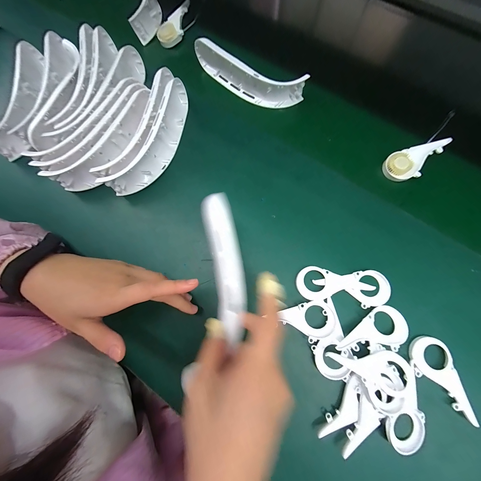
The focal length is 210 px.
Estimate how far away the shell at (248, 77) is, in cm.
35.0
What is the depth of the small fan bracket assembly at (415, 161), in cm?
31.7
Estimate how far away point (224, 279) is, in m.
0.210
